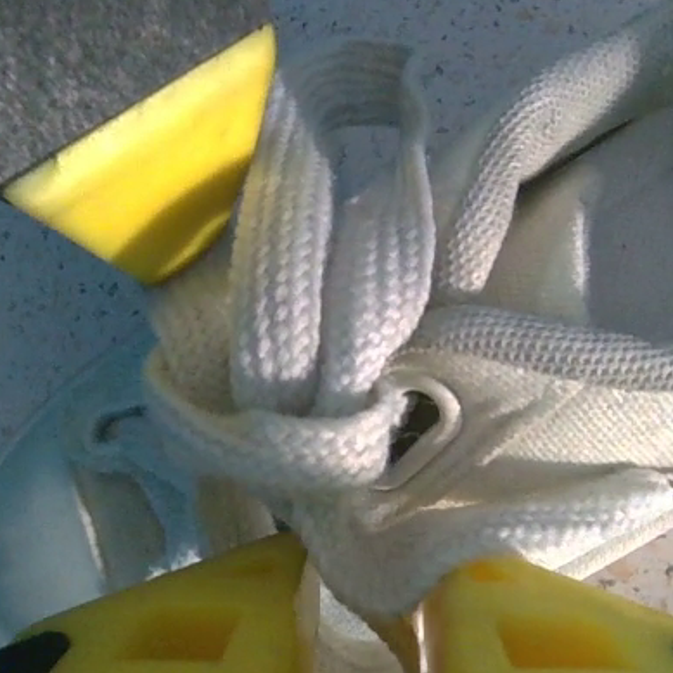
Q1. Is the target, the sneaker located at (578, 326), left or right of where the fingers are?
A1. Right, judging by the image.

